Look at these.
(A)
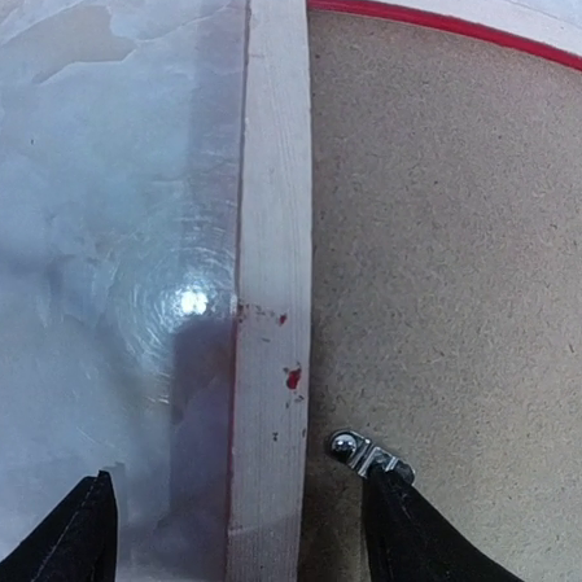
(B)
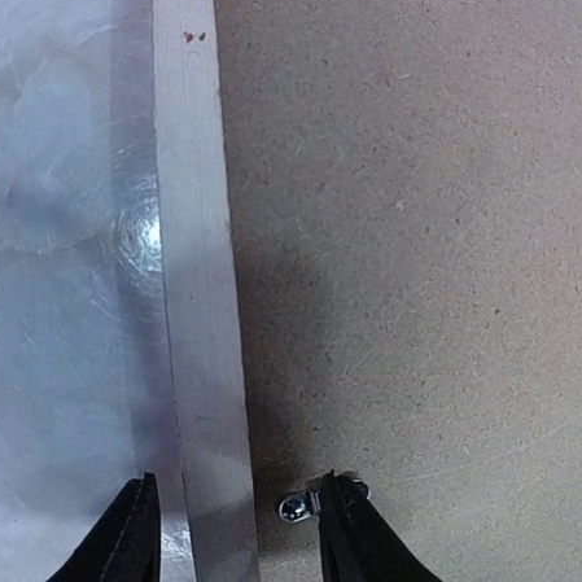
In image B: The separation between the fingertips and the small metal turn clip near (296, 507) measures 2.3 centimetres.
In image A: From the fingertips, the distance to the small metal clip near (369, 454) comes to 3.2 centimetres.
